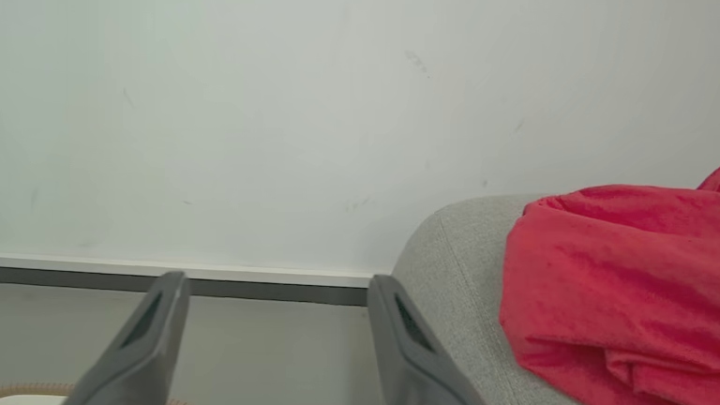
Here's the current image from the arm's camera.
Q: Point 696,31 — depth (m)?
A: roughly 0.674 metres
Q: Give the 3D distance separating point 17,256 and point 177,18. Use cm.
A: roughly 55.2 centimetres
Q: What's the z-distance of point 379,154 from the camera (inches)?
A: roughly 28.7 inches
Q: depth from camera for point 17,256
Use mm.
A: roughly 772 millimetres
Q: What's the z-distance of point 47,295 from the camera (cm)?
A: roughly 78.0 centimetres
